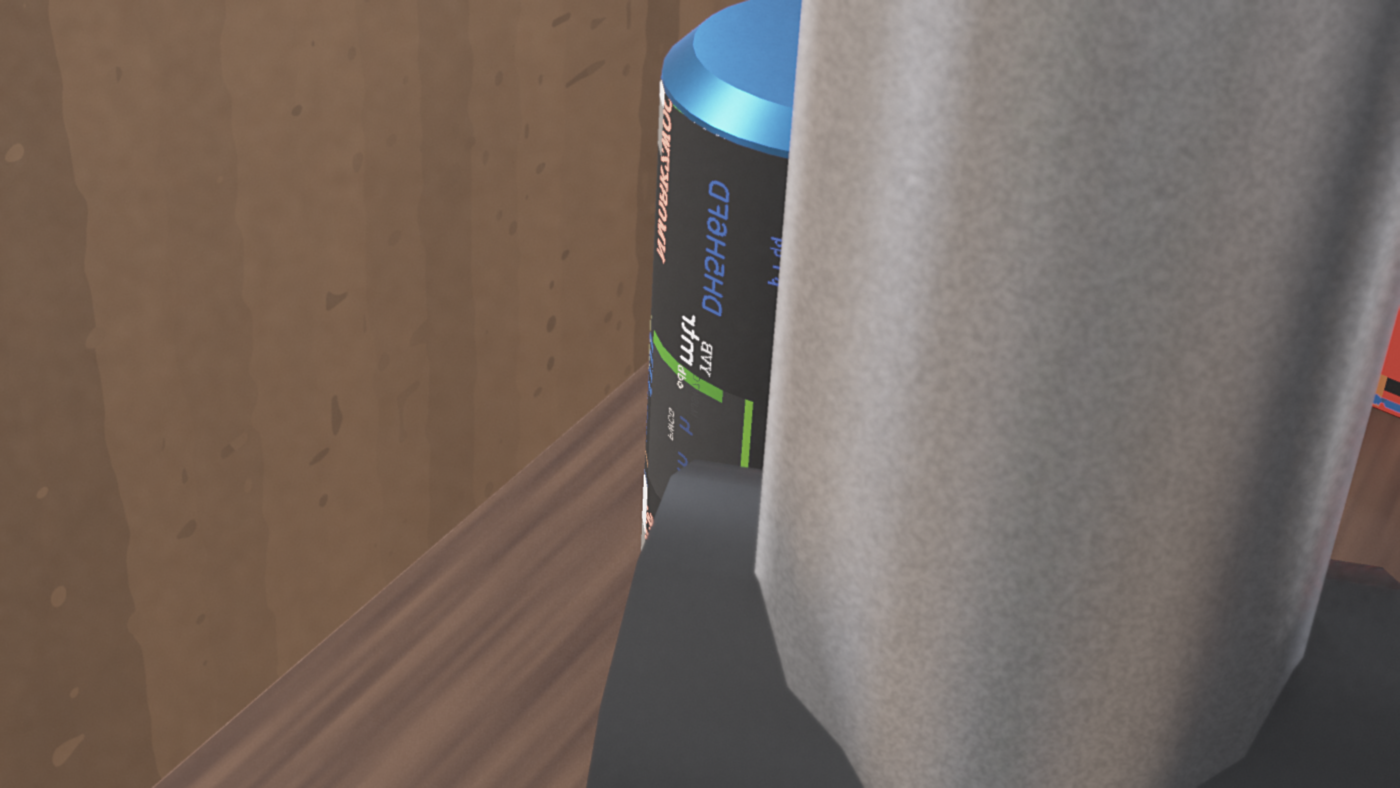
Operator: Is the point at (857, 510) or the point at (201, 585) the nearer one?
Robot: The point at (857, 510).
Operator: closer one? the point at (681, 308) / the point at (694, 554)
Robot: The point at (694, 554).
Operator: How much distance separates the camera from the point at (607, 757) in inches?
Robot: 6.7 in.
